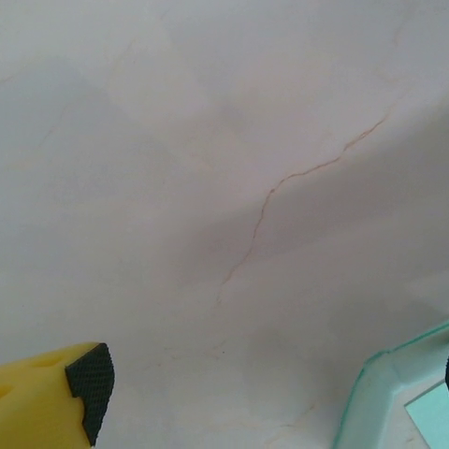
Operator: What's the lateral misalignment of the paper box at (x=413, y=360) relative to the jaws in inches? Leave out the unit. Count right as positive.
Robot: 2.3
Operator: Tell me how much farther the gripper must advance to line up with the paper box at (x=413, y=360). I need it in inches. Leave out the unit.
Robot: 1.9
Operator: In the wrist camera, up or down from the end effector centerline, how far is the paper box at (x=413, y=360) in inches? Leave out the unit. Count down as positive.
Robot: 2.0
